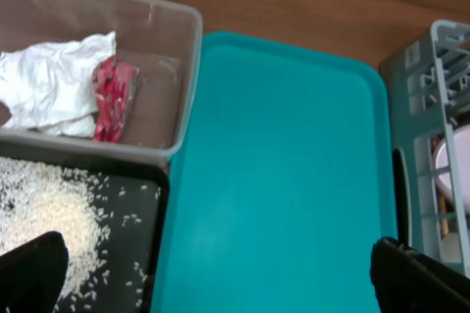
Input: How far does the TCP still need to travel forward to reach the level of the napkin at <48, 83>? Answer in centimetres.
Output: 29.0
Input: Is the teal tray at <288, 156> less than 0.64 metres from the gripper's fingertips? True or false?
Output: True
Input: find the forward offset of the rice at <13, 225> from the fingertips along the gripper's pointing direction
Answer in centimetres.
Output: 19.8
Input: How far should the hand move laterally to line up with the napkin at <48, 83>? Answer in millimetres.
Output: 202 to the left
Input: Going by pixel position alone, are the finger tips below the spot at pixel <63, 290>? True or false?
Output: False
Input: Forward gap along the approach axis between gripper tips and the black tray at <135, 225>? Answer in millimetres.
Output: 219
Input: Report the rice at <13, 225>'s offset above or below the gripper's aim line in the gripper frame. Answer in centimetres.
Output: 16.8 down
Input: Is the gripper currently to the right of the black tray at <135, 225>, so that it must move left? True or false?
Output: True
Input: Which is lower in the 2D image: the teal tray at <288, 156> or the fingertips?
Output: The fingertips
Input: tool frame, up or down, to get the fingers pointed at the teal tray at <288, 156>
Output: down
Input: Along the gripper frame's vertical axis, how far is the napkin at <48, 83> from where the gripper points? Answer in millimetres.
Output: 35 down
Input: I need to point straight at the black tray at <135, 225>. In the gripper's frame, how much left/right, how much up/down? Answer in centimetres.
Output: 10.0 to the left, 18.5 down
